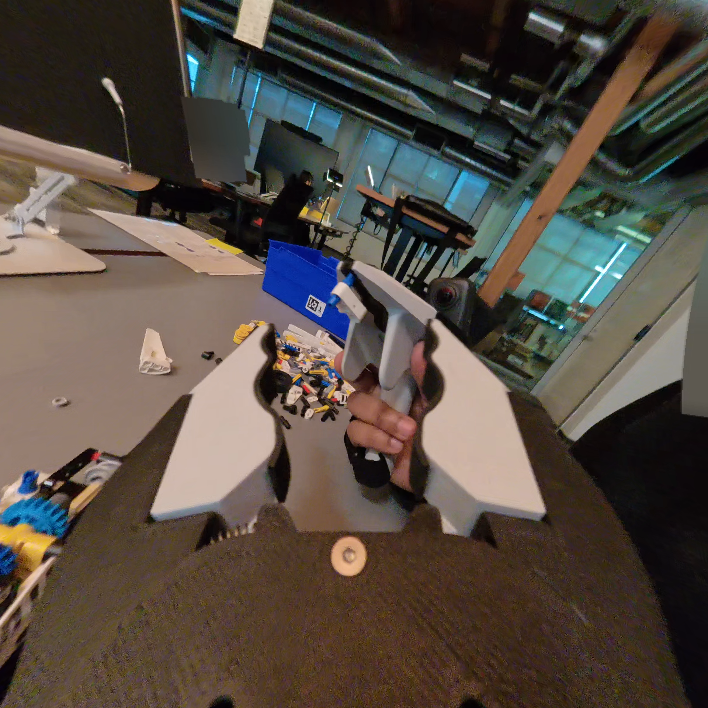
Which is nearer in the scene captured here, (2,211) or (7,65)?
(7,65)

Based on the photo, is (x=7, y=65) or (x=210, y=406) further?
(x=7, y=65)

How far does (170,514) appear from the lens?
0.197ft

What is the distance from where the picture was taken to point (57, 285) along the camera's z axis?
342 millimetres

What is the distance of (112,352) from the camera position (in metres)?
0.289

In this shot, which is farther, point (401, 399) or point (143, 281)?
point (143, 281)

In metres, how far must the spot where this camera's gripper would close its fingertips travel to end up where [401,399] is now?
0.093

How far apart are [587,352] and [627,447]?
152.28 inches

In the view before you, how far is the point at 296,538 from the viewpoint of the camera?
0.052 meters

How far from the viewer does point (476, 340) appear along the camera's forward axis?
278.3cm

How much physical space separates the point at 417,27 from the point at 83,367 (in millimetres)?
5309

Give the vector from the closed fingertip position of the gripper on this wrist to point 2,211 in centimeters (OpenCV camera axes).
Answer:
(-51.7, -19.5, 28.4)

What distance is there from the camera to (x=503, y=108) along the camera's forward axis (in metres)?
3.622

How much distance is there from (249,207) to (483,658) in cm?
314.7

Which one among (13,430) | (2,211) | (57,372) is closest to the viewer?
(13,430)

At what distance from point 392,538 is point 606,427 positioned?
1.115 ft

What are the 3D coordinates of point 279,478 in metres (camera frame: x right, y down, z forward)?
(-0.018, 0.030, 0.072)

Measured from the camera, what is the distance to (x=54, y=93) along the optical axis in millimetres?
294

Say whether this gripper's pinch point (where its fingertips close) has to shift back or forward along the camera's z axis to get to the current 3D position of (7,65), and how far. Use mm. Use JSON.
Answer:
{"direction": "forward", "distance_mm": 108}

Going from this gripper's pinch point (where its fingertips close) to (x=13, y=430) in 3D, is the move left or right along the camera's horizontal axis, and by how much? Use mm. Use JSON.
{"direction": "left", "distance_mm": 219}

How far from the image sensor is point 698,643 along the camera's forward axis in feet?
0.486

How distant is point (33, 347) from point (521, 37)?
15.202 feet

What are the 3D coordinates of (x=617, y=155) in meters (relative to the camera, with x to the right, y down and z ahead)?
(2.794, -2.106, 3.150)

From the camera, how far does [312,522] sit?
0.738ft

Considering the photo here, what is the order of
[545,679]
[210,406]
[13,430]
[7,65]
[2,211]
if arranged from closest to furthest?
1. [545,679]
2. [210,406]
3. [13,430]
4. [7,65]
5. [2,211]

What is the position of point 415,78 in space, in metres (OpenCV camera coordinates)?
(0.828, -3.733, 4.029)

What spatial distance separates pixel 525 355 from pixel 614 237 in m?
2.495
